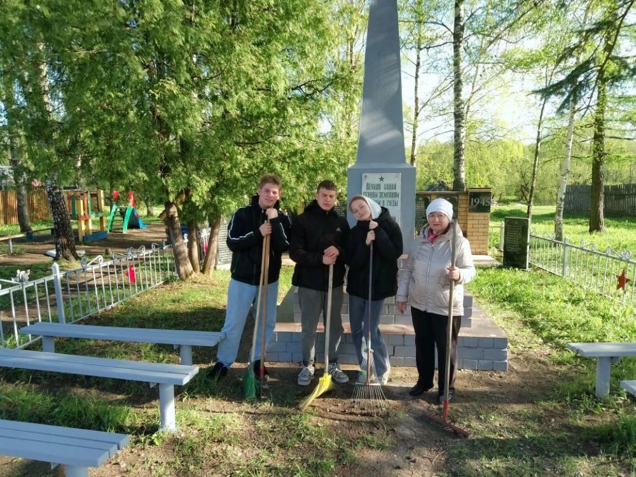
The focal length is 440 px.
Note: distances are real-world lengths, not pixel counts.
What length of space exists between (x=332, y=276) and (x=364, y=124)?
5.66 feet

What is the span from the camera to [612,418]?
10.0ft

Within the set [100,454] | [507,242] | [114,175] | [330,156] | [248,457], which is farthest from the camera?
[507,242]

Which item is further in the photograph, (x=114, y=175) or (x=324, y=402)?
(x=114, y=175)

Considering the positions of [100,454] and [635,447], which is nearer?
[100,454]

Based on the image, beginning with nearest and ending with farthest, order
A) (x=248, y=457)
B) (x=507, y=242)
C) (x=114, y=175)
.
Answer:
(x=248, y=457) < (x=114, y=175) < (x=507, y=242)

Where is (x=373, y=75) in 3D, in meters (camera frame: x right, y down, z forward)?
(0.53, -1.58, 4.32)

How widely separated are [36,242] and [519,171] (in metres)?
31.0

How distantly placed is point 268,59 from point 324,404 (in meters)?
4.34

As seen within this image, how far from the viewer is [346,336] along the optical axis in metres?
3.97

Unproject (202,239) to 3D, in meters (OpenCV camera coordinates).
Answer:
(-2.36, 0.02, 9.08)

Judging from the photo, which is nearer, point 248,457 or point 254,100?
point 248,457

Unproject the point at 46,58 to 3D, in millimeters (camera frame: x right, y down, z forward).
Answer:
(-2982, -1975, 4887)

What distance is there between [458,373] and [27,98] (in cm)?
549

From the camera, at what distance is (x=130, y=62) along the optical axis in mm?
4578

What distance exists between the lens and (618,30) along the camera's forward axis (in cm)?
417

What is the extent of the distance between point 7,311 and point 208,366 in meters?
3.72

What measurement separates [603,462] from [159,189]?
16.8 feet

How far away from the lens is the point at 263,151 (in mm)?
6191

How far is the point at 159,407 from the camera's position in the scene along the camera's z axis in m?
3.23

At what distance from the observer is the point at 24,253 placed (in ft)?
34.4

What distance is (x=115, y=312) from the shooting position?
18.8 ft

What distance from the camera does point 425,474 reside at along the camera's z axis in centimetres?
248
